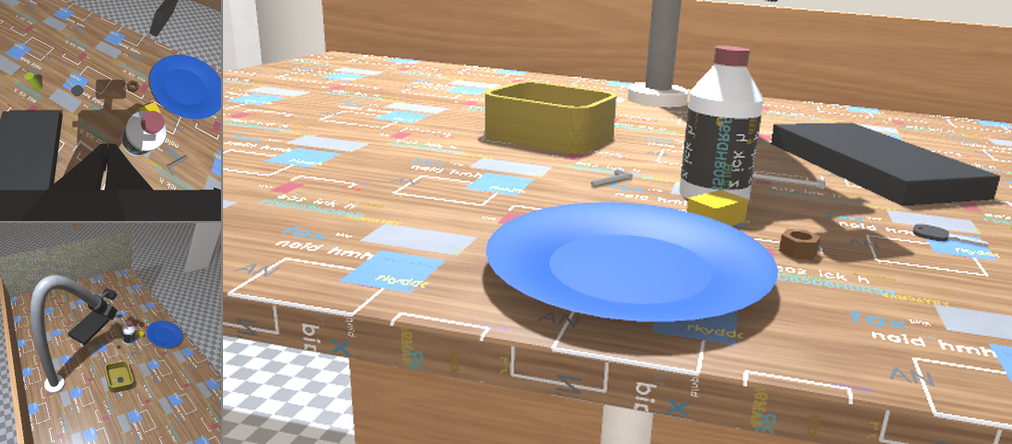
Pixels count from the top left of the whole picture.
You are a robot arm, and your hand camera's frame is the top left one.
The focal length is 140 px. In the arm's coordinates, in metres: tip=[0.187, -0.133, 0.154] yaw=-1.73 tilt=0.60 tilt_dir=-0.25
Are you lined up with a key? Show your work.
Key: at (75, 89)
Where the gripper would land, going straight down: (108, 161)
Error right in the picture ≈ -0.085 m
Error up in the picture ≈ 0.170 m
Picture right, in the arm's axes = (cos(yaw), sin(yaw)) = (cos(-1.73), sin(-1.73)) = (-0.159, -0.987)
Picture up, in the arm's axes = (-sin(yaw), cos(yaw)) = (0.987, -0.159)
Move = error right × picture right + error up × picture up = -0.085 × (-0.159, -0.987) + 0.170 × (0.987, -0.159) = (0.181, 0.057) m
Goal = tip + move = (0.187, -0.133) + (0.181, 0.057) = (0.368, -0.076) m
Distance to move = √(0.181² + 0.057²) = 0.190 m
Lined up (within 0.02 m)? 0.190 ≥ 0.02, so no
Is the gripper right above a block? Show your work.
Block: at (150, 107)
Where the gripper would land, going straight down: (108, 161)
Error right in the picture ≈ 0.093 m
Error up in the picture ≈ 0.115 m
Picture right, in the arm's axes = (cos(yaw), sin(yaw)) = (cos(-1.73), sin(-1.73)) = (-0.159, -0.987)
Picture up, in the arm's axes = (-sin(yaw), cos(yaw)) = (0.987, -0.159)
Move = error right × picture right + error up × picture up = 0.093 × (-0.159, -0.987) + 0.115 × (0.987, -0.159) = (0.099, -0.110) m
Goal = tip + move = (0.187, -0.133) + (0.099, -0.110) = (0.286, -0.243) m
Distance to move = √(0.099² + (-0.110)²) = 0.148 m
Lined up (within 0.02 m)? 0.148 ≥ 0.02, so no
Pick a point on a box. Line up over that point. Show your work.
Box: at (23, 151)
Where the gripper would land, going straight down: (108, 161)
Error right in the picture ≈ -0.159 m
Error up in the picture ≈ 0.015 m
Picture right, in the arm's axes = (cos(yaw), sin(yaw)) = (cos(-1.73), sin(-1.73)) = (-0.159, -0.987)
Picture up, in the arm's axes = (-sin(yaw), cos(yaw)) = (0.987, -0.159)
Move = error right × picture right + error up × picture up = -0.159 × (-0.159, -0.987) + 0.015 × (0.987, -0.159) = (0.040, 0.155) m
Goal = tip + move = (0.187, -0.133) + (0.040, 0.155) = (0.227, 0.022) m
Distance to move = √(0.040² + 0.155²) = 0.160 m
Already lined up (within 0.02 m)? 0.160 ≥ 0.02, so no
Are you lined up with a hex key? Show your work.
Hex key: at (84, 144)
Where the gripper would land, going straight down: (108, 161)
Error right in the picture ≈ -0.052 m
Error up in the picture ≈ 0.033 m
Picture right, in the arm's axes = (cos(yaw), sin(yaw)) = (cos(-1.73), sin(-1.73)) = (-0.159, -0.987)
Picture up, in the arm's axes = (-sin(yaw), cos(yaw)) = (0.987, -0.159)
Move = error right × picture right + error up × picture up = -0.052 × (-0.159, -0.987) + 0.033 × (0.987, -0.159) = (0.041, 0.046) m
Goal = tip + move = (0.187, -0.133) + (0.041, 0.046) = (0.228, -0.087) m
Distance to move = √(0.041² + 0.046²) = 0.062 m
Lined up (within 0.02 m)? 0.062 ≥ 0.02, so no
